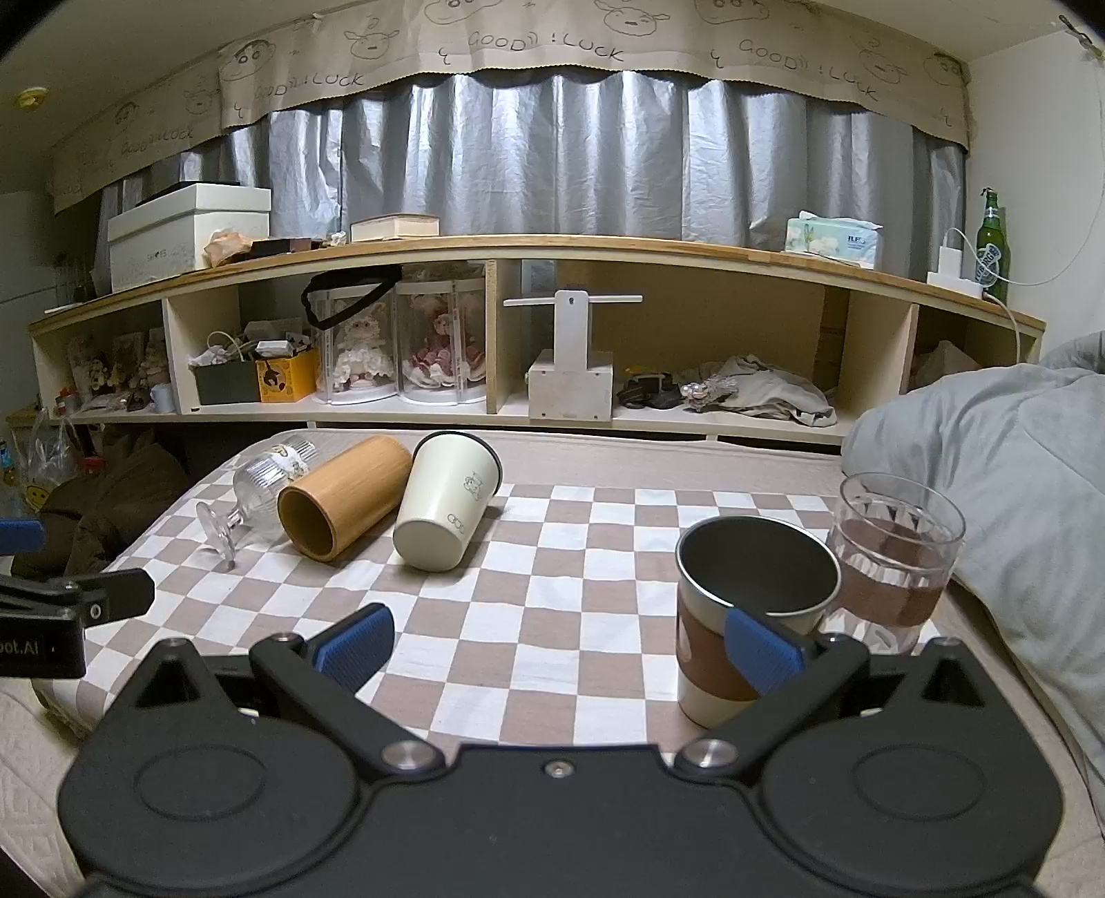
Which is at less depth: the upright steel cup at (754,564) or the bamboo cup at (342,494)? upright steel cup
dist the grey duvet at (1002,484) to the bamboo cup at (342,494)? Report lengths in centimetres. 65.4
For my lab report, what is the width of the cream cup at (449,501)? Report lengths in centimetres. 6.7
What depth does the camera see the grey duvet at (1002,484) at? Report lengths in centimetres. 40.8
